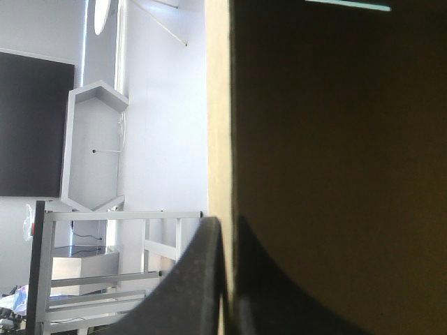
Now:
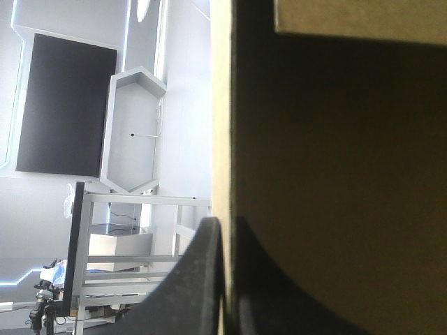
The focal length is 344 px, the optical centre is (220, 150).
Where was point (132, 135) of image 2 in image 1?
[93, 151]
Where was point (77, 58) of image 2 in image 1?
[32, 74]
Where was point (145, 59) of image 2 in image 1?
[105, 73]
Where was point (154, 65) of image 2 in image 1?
[114, 79]
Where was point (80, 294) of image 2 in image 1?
[44, 320]
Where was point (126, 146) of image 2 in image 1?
[88, 163]
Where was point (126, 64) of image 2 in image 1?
[84, 79]
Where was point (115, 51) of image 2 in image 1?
[72, 66]
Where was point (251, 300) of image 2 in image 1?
on the gripper
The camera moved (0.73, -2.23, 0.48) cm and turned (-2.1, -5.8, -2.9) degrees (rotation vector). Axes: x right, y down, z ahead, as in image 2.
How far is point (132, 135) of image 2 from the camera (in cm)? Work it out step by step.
Match in image 1: (93, 151)
Lens distortion: small
Without the rotation = (93, 151) rotated by (2.1, 5.8, 2.9) degrees = (132, 133)
Parallax in y = 133 - 135 = -2 px, too small to triangulate
Depth by eye: about 552.2 cm
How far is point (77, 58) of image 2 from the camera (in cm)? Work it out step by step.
Match in image 1: (32, 74)
Lens distortion: small
Without the rotation = (32, 74) rotated by (2.1, 5.8, 2.9) degrees = (78, 56)
Parallax in y = 56 - 58 = -2 px, too small to triangulate
Depth by eye: about 545.4 cm
